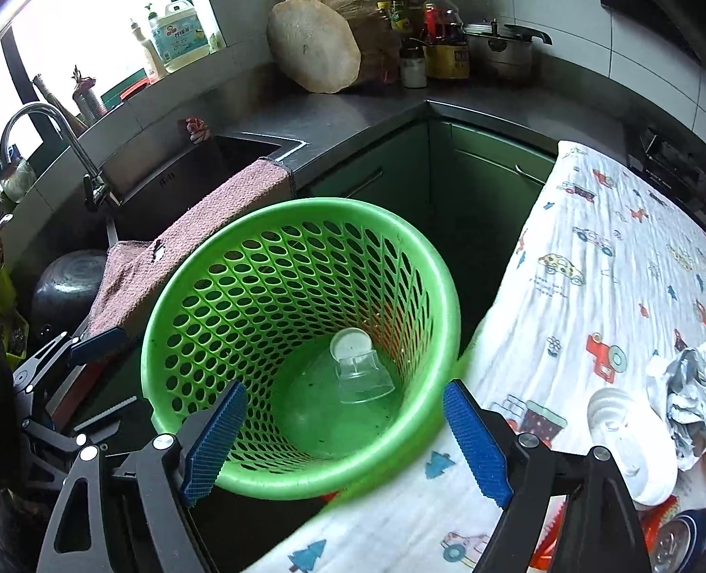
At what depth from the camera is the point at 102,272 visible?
0.42 metres

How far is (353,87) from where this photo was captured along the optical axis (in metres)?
0.65

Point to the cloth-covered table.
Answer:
(594, 278)

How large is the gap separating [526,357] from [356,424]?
0.28m

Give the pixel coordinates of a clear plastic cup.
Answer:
(364, 375)

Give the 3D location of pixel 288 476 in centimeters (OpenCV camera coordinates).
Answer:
(-3.8, 11.3, 14.2)

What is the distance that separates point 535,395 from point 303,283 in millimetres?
290

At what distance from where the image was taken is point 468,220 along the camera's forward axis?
0.69m

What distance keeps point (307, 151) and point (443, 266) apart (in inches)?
12.96

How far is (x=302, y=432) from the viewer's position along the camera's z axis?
379 millimetres

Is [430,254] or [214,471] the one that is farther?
[430,254]

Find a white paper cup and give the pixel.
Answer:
[350, 341]

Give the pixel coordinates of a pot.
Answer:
[501,48]

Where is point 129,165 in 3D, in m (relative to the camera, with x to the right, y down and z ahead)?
(-0.583, -0.337, 0.546)

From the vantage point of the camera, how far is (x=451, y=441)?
5.86 inches

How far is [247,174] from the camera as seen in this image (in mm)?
408

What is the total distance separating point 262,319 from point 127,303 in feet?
0.63

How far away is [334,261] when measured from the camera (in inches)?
13.13

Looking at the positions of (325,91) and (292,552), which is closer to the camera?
(292,552)

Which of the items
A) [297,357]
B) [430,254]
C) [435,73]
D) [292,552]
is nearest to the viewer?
[292,552]

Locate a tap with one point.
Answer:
(76,146)

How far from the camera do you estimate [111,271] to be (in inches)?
13.92

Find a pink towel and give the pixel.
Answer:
(189,246)
